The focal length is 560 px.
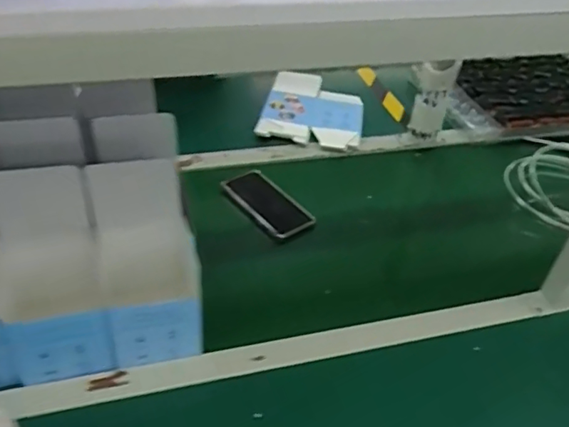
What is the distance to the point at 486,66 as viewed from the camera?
4.539ft

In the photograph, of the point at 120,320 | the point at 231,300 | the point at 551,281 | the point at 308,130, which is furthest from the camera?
the point at 308,130

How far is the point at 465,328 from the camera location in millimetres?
781

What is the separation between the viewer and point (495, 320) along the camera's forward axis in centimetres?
79.8

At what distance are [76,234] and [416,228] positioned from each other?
0.591m

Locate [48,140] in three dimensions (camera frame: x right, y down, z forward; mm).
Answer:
(-290, -90, 693)

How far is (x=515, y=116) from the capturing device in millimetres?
1203

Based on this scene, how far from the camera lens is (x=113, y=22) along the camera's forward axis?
0.436 m

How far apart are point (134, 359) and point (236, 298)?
0.325m

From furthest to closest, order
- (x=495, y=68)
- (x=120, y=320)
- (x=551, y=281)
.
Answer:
(x=495, y=68), (x=551, y=281), (x=120, y=320)

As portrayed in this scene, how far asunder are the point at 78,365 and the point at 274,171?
0.512 m

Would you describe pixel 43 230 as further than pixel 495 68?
No

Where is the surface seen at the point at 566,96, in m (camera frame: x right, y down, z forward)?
(0.646, -0.268, 1.291)

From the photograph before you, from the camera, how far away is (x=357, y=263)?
1.029 meters

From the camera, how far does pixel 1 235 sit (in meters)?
0.634

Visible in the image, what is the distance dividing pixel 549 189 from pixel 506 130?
14.9cm

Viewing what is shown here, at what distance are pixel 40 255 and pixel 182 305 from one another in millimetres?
179

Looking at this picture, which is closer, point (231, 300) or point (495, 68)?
point (231, 300)

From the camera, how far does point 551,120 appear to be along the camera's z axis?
4.027ft

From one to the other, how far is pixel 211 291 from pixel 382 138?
18.75 inches

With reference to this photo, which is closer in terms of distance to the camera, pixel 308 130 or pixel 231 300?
pixel 231 300

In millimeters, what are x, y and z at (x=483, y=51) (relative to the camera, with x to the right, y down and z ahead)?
(495, -402, 1405)

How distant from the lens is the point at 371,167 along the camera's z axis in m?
1.088
